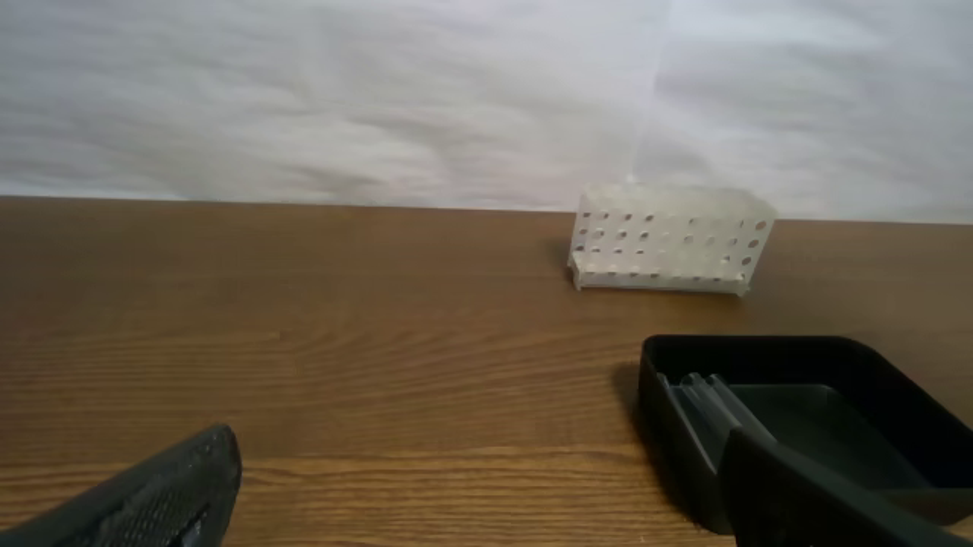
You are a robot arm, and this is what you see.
Am I right that the pale plastic rack is wider than 5.8 centimetres? Return a boolean.
Answer:
true
Give me the longest visible dimension of the pale plastic rack. Report lengths in cm. Tell me briefly.
Answer:
End to end, the pale plastic rack spans about 18.9 centimetres.
distance from camera to the pale plastic rack (cm)? Tell me briefly.
Answer:
The distance between the lens and the pale plastic rack is 47.5 centimetres.
